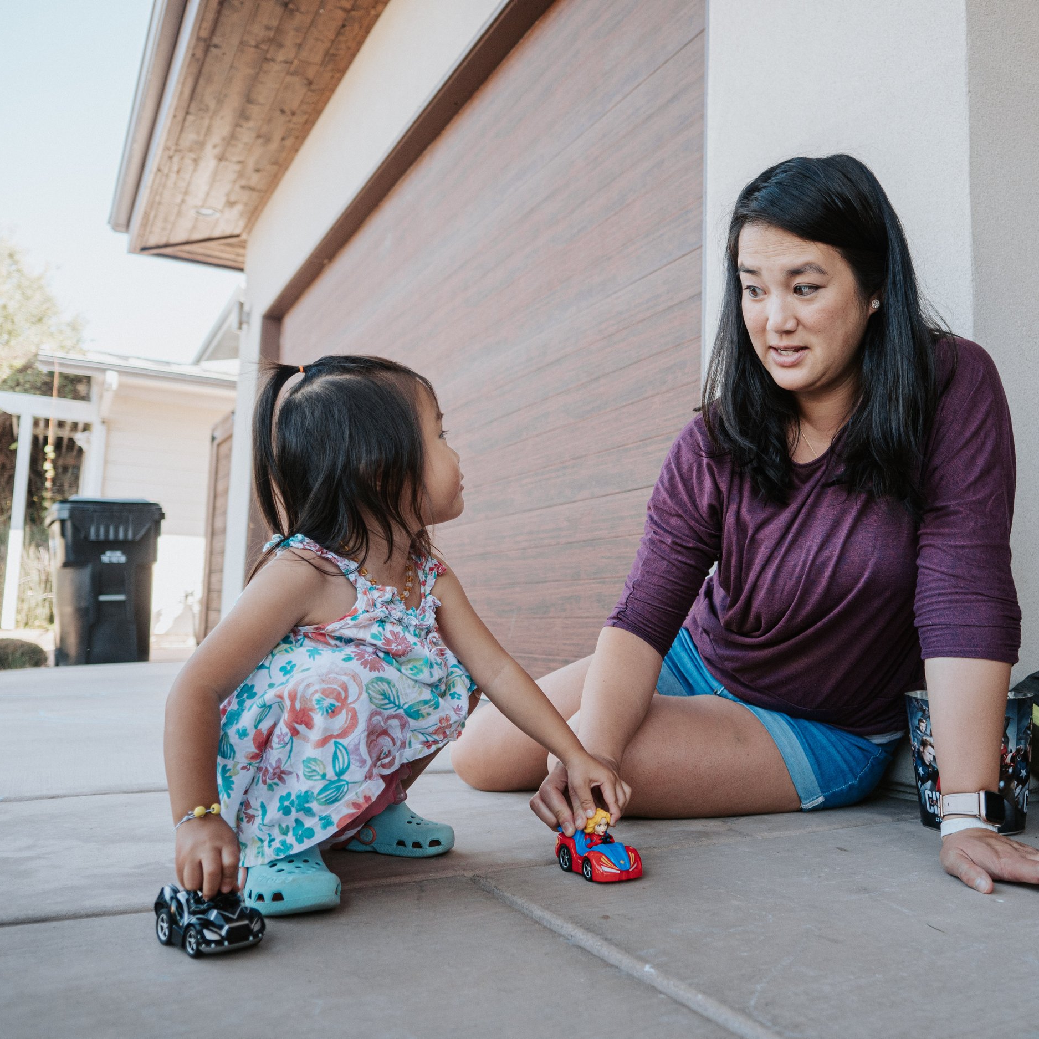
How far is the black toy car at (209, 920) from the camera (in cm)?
93.5
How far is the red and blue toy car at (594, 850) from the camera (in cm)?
122.9
